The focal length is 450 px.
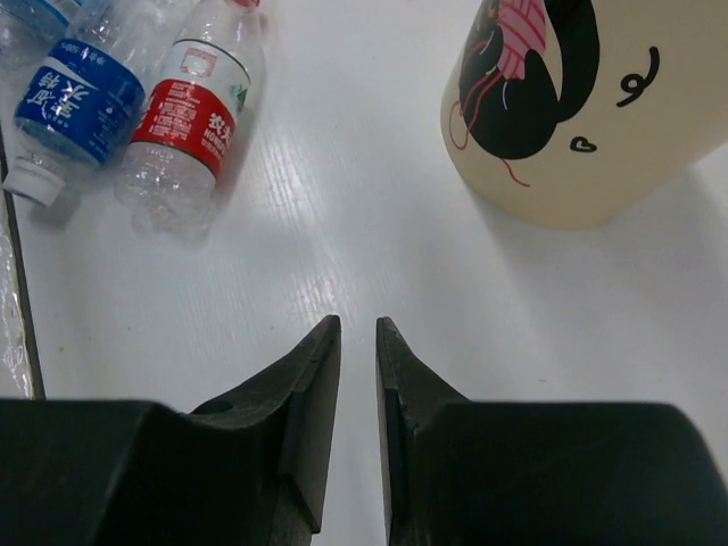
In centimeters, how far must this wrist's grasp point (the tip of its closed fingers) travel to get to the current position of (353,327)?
19.3

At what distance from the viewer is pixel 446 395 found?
0.084 m

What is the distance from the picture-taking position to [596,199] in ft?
1.061

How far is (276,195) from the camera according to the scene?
0.364 metres

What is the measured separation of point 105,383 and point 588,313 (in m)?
0.372

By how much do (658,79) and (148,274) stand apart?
1.134ft

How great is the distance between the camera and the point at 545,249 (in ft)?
1.239

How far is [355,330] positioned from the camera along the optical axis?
1.114ft

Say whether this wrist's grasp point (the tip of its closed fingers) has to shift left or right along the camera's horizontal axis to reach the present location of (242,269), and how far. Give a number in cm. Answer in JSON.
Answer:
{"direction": "left", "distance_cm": 9.5}

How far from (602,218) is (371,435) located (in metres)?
0.255

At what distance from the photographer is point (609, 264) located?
0.381 meters

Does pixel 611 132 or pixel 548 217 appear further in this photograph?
pixel 548 217

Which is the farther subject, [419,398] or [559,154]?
[559,154]

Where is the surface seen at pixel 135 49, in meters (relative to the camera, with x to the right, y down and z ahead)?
(-0.208, -0.192, 0.385)

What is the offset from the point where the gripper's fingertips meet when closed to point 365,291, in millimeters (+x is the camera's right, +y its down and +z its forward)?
(-1, -2, 200)

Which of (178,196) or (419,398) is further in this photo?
(178,196)

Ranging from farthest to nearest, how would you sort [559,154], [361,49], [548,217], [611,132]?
[361,49] → [548,217] → [559,154] → [611,132]

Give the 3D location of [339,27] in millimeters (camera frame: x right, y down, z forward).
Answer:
(-33, -229, 420)

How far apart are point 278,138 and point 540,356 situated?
11.04 inches

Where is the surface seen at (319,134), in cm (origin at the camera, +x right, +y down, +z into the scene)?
(-4.7, -11.6, 38.5)

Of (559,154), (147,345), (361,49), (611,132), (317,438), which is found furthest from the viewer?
(361,49)

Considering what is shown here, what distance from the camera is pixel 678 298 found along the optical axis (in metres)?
0.380

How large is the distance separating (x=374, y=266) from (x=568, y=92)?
180mm

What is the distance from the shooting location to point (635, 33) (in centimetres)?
20.8

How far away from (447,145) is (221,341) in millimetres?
249

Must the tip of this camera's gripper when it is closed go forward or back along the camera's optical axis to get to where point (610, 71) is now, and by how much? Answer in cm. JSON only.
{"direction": "forward", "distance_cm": 8.1}

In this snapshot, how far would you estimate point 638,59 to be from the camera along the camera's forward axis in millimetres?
217
